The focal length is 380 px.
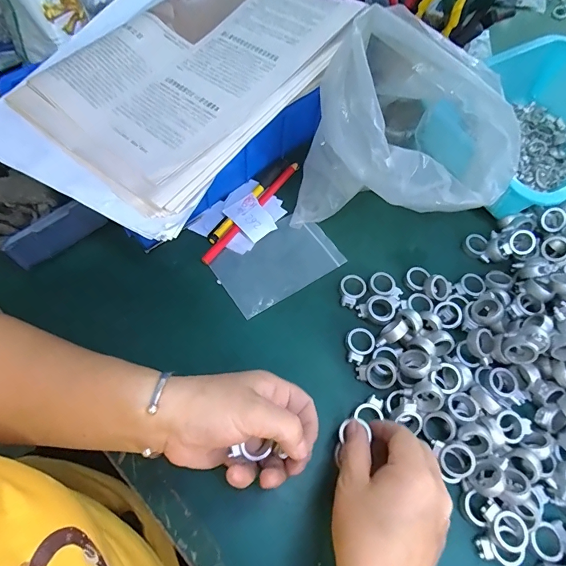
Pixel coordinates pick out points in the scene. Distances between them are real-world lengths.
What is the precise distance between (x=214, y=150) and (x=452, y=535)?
0.357 metres

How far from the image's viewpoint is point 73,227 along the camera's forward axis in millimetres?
365

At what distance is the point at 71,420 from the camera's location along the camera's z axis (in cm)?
25.0

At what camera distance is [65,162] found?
318 mm

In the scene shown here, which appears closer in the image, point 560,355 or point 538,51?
point 560,355

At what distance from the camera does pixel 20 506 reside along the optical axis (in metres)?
0.200

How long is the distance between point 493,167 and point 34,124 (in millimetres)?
409

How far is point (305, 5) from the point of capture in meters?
0.356

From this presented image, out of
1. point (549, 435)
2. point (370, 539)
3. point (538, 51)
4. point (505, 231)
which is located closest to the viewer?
point (370, 539)

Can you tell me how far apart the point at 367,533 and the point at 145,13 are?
49.2 cm

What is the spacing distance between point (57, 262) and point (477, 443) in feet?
1.389

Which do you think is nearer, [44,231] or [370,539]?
[370,539]

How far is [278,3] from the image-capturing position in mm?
365

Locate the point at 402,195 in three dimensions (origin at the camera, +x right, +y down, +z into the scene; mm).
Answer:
(101, -74, 324)

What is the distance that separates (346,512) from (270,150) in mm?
349

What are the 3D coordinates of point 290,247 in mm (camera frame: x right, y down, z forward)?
(8, -38, 405)

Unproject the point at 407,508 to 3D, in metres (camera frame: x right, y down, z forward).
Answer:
(0.074, 0.134, 0.227)

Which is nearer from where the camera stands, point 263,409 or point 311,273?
point 263,409

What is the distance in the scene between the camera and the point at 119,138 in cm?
32.4

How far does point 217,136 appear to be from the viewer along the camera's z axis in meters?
0.314

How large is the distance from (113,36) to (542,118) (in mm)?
531

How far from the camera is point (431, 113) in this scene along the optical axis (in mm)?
392

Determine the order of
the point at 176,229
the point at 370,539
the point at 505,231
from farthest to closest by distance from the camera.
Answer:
1. the point at 505,231
2. the point at 176,229
3. the point at 370,539
